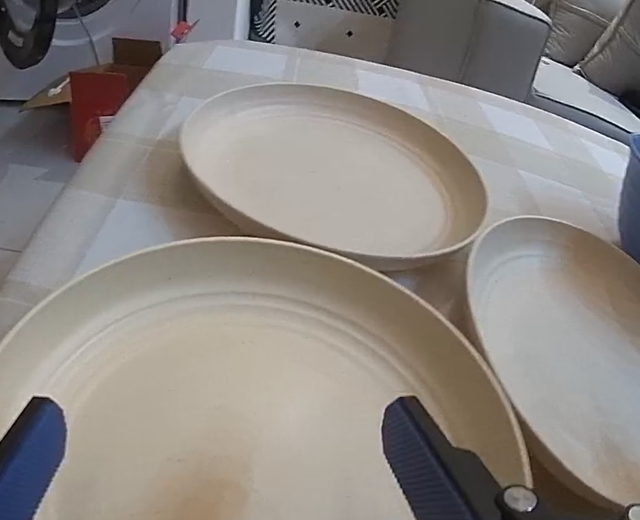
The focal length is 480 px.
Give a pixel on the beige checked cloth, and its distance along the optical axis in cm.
x=523, y=124, 49 centimetres

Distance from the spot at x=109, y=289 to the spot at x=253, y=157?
16 centimetres

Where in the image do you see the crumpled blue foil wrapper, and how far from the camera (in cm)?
not visible

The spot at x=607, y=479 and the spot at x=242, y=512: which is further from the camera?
the spot at x=607, y=479

